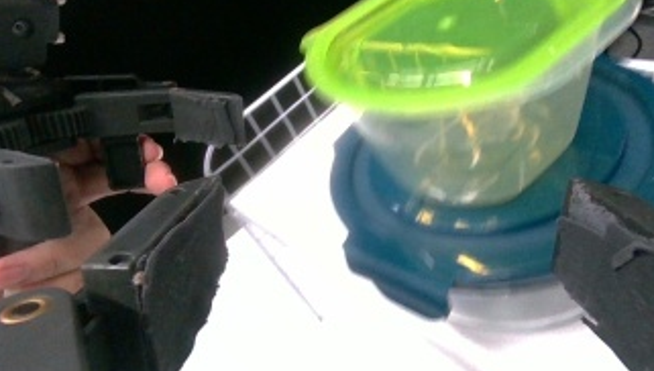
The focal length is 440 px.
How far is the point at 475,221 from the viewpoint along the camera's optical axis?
163 mm

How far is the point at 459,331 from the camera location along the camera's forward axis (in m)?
0.204

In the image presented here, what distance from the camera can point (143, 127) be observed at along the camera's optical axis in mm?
214

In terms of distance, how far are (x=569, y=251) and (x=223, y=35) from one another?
1237 mm

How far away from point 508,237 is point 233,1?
1210 mm

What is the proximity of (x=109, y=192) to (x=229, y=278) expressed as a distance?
367 mm

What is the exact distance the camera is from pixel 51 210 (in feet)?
0.403

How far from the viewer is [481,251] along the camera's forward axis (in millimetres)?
153

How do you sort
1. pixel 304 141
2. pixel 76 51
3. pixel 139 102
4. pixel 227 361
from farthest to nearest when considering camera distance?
pixel 76 51 → pixel 227 361 → pixel 304 141 → pixel 139 102

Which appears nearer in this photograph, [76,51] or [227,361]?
[227,361]

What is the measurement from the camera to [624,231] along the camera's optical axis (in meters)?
0.069

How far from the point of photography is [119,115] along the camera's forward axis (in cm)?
20.9

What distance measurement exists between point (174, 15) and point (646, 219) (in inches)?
47.28

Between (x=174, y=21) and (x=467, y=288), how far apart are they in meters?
1.141

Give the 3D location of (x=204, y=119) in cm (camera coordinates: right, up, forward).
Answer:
(-5.7, 3.1, 20.9)

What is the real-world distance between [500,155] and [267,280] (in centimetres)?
44.4

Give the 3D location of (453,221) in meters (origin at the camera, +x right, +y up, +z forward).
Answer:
(0.048, -0.014, 0.167)

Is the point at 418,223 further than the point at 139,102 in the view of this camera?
No

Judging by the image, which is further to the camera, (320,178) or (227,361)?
(227,361)

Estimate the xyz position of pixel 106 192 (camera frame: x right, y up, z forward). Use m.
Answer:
(-0.116, -0.004, 0.239)

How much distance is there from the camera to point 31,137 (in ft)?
0.637

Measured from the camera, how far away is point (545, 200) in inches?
6.21

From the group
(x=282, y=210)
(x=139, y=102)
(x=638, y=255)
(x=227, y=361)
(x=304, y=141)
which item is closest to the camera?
(x=638, y=255)
